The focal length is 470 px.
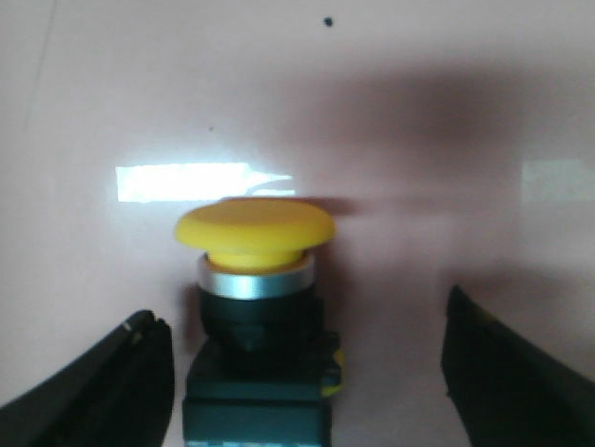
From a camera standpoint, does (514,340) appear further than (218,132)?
No

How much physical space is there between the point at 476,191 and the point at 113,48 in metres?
0.112

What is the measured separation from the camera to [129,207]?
14.0cm

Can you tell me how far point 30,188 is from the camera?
5.54 inches

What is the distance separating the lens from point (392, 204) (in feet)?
0.447

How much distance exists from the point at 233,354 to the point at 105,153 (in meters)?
0.071

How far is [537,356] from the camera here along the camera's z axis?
8.7 centimetres

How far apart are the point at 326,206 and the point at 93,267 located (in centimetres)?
7.3

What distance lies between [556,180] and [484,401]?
0.071m

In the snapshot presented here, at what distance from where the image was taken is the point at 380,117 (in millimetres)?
133

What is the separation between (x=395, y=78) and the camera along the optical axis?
0.131m

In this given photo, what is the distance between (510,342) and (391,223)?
53 mm

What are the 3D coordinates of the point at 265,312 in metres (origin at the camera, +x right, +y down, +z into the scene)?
(-0.007, 0.020, 0.107)

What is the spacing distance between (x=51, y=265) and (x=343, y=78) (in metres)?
0.104

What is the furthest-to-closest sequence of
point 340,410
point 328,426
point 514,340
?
point 340,410, point 328,426, point 514,340

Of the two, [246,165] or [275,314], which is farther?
[246,165]

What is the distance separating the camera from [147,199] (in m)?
0.139

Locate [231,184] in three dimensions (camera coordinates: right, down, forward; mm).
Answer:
(-19, -11, 138)

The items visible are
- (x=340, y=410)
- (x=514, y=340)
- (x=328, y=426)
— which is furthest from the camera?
(x=340, y=410)

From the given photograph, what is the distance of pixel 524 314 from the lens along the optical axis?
13.9cm

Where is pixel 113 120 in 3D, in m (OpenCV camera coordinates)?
(-0.054, -0.030, 0.137)

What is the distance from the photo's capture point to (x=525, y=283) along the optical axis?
0.137 meters

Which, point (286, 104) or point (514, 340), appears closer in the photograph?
point (514, 340)
